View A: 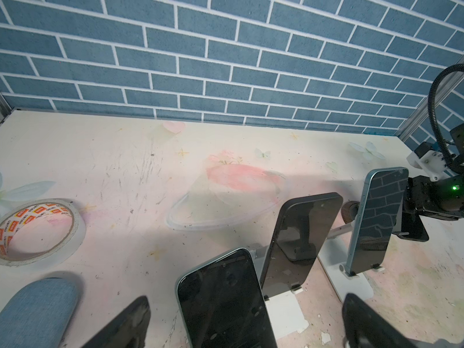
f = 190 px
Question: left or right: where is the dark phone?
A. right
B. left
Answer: A

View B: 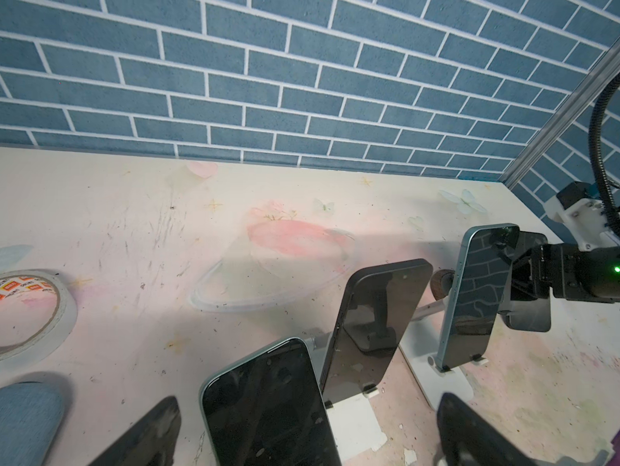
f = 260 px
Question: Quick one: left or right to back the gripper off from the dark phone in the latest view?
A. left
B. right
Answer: A

